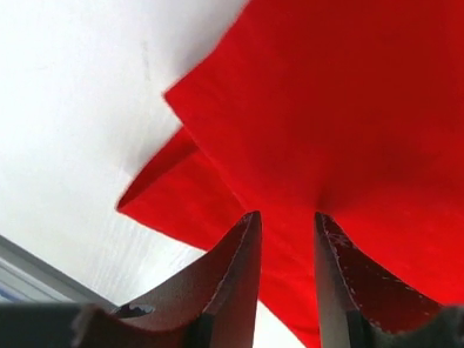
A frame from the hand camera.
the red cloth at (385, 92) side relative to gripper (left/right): right
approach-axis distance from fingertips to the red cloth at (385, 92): 2 cm
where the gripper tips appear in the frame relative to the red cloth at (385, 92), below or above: below
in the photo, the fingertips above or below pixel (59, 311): above
